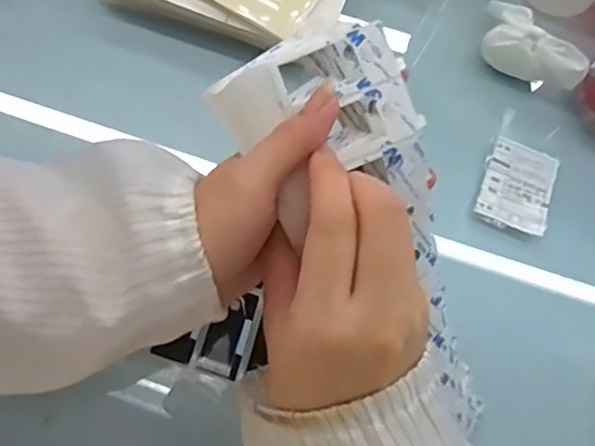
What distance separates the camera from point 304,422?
0.251m

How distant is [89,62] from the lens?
549 mm

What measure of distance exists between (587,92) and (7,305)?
0.469m

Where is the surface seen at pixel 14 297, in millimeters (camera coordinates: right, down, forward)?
(-128, 33, 247)

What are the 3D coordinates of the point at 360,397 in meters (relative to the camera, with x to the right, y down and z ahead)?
(0.022, 0.068, 0.242)

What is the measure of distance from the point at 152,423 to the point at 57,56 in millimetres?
348

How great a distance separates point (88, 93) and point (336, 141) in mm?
380

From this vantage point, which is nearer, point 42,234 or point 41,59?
point 42,234

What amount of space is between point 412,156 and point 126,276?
14.6cm

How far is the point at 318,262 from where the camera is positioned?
233mm

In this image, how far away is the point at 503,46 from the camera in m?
0.478

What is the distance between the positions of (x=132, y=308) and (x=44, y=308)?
4.3 cm

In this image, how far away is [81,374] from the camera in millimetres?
278

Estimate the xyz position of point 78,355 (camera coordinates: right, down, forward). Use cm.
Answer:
(-10.1, 6.0, 25.6)

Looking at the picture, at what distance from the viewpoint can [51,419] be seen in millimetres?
415

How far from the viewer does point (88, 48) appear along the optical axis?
54.1cm

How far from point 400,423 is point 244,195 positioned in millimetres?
110

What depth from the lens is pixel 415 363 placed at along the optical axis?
0.256 m

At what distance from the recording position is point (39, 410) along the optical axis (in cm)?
41.1
